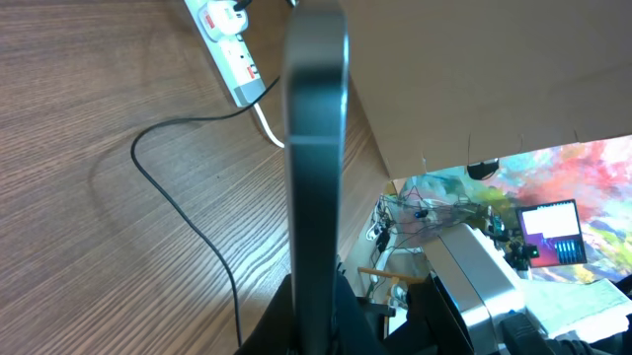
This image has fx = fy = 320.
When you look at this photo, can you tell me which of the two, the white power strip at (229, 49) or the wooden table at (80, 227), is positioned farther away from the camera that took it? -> The white power strip
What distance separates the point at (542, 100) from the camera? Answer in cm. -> About 68.2 cm
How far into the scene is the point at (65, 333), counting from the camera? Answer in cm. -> About 29.2 cm
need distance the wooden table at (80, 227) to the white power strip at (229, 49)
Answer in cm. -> About 31.3 cm
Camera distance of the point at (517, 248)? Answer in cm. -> About 173.8 cm
